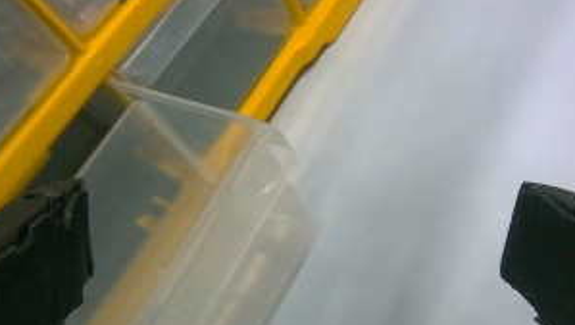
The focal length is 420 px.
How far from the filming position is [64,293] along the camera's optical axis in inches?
2.93

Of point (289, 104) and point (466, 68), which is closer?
point (466, 68)

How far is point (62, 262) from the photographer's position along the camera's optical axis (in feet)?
0.244

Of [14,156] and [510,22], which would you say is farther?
[510,22]

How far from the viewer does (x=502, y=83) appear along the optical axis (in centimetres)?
23.4

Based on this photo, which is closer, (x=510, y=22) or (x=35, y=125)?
(x=35, y=125)

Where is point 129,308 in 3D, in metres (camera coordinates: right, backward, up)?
(-0.082, -0.209, -0.076)

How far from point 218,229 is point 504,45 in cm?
20.8

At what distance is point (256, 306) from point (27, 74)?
0.148 metres

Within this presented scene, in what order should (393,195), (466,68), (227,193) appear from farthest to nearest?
(466,68)
(393,195)
(227,193)

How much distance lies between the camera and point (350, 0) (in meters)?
0.297

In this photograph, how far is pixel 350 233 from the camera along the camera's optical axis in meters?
0.216

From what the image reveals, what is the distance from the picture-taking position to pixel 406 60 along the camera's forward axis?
26.5 cm

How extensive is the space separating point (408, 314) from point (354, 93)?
13.7 cm

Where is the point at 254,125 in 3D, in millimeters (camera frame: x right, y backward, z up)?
(-11, -134, 12)

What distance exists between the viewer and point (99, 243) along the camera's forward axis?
7.76 inches

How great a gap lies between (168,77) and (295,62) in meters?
0.094

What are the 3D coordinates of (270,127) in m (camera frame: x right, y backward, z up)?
(-0.006, -0.133, 0.011)

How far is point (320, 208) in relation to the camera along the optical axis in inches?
9.05

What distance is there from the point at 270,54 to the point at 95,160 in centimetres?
13.3

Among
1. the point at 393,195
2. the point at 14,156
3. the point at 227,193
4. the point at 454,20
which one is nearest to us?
the point at 227,193

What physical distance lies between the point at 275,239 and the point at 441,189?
0.089 m

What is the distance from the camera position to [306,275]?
0.693 feet
